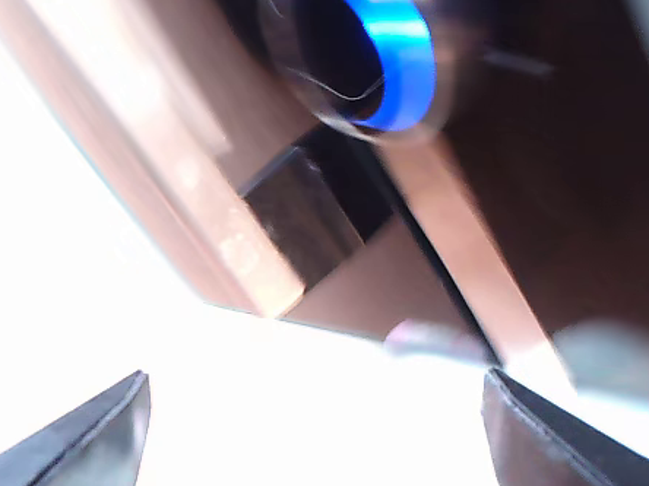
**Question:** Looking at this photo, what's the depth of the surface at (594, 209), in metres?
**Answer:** 0.160 metres, roughly.

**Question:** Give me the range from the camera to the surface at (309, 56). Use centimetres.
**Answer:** 17.0 centimetres.

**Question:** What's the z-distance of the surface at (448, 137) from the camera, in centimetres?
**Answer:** About 17.9 centimetres from the camera.

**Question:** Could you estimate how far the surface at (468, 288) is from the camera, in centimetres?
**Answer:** Somewhere near 21.6 centimetres.

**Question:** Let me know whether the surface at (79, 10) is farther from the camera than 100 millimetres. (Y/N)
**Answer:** Y

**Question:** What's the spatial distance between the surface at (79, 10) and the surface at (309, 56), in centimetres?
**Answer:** That's roughly 8.0 centimetres.

